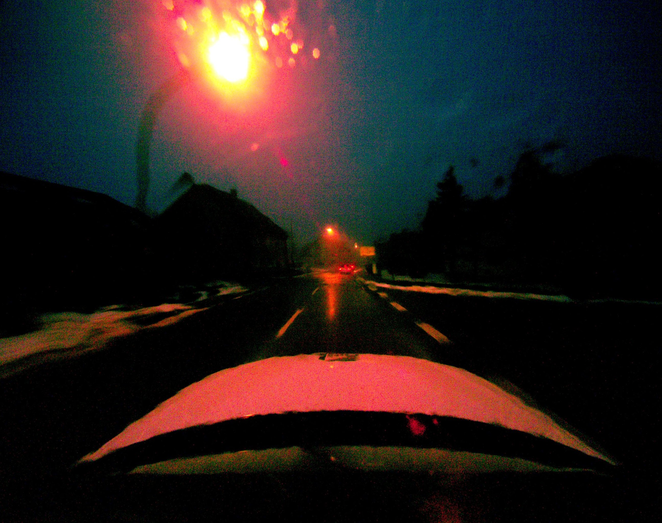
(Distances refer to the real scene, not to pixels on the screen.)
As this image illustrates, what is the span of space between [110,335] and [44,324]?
2483 millimetres

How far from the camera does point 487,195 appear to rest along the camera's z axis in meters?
19.9

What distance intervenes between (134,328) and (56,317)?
3617 mm

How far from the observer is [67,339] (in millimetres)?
4608

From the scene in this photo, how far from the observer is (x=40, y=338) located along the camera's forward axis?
187 inches

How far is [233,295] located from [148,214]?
16.7ft

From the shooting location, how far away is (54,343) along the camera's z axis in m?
4.55

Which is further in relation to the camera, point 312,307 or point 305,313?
point 312,307

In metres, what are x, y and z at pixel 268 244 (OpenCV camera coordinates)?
(-8.52, -1.99, 31.18)

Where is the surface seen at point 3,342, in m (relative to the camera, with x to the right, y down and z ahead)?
(-6.37, 1.56, 4.75)

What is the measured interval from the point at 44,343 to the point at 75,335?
1.73 ft

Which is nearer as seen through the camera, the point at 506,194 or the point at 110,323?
the point at 110,323

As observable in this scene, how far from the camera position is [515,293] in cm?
1076

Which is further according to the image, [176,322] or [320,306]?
[320,306]

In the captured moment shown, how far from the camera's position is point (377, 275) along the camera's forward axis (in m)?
24.1

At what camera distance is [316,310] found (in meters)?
7.71

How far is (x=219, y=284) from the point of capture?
47.3 feet

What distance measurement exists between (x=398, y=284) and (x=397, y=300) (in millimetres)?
6367

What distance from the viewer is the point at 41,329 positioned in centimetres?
544

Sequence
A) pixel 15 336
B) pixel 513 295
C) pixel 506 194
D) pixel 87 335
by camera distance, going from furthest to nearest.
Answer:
pixel 506 194 → pixel 513 295 → pixel 15 336 → pixel 87 335

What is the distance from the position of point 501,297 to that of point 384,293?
494 centimetres

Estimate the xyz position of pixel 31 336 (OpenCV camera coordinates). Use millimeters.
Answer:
(-6218, 1552, 5063)

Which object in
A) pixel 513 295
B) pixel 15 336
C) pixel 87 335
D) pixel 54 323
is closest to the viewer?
pixel 87 335
